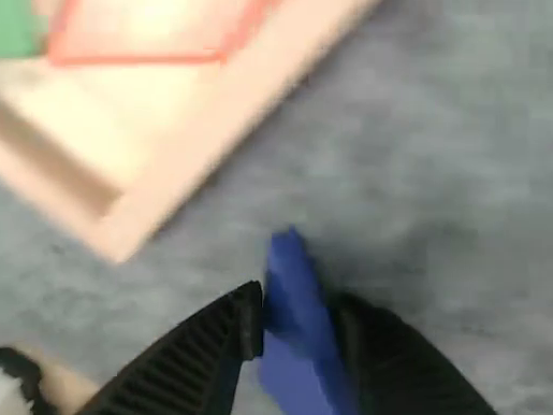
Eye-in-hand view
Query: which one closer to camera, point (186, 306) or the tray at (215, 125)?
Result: The tray at (215, 125)
